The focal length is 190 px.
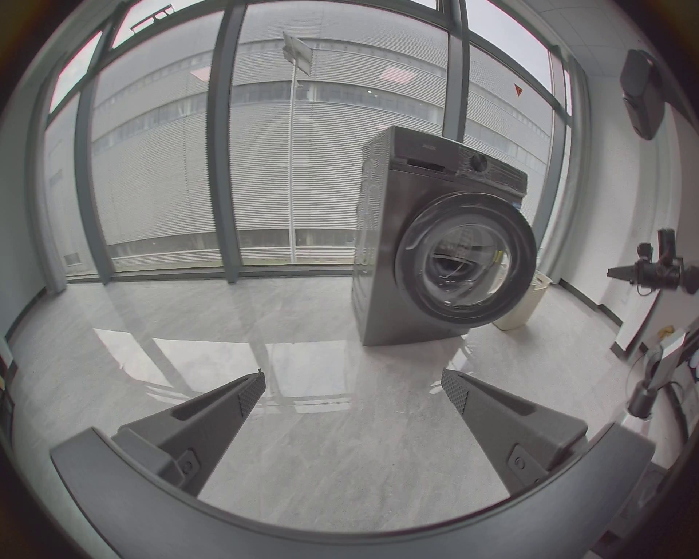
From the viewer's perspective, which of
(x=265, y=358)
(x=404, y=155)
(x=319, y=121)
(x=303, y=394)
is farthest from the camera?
(x=319, y=121)

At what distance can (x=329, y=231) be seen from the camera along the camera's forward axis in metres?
1.307

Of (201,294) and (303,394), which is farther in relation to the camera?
(201,294)

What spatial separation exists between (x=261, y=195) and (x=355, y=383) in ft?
3.922

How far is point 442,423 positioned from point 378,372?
316 millimetres

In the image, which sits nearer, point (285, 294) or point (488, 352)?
point (488, 352)

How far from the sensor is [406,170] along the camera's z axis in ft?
1.519

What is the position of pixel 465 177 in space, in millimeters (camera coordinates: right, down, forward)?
(358, -309, 479)

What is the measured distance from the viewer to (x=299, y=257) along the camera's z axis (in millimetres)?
1365

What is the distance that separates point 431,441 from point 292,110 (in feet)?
5.584

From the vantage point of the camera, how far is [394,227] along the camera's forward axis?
55.0cm

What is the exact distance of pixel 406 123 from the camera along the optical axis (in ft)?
3.250

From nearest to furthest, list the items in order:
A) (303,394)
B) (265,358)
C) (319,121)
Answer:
(303,394) < (265,358) < (319,121)

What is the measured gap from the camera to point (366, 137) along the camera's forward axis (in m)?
1.013

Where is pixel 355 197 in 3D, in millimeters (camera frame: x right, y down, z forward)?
(48, -542, 1211)

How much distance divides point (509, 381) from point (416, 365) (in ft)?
1.572

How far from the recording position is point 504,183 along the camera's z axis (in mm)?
494

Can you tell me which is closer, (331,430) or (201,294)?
(331,430)

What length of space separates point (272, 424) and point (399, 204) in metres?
0.801

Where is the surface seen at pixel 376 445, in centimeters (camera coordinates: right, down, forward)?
(8.6, 52.6, 46.6)

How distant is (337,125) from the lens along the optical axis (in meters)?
0.955

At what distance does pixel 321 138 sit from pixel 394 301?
40.91 inches

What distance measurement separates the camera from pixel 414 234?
1.776 ft
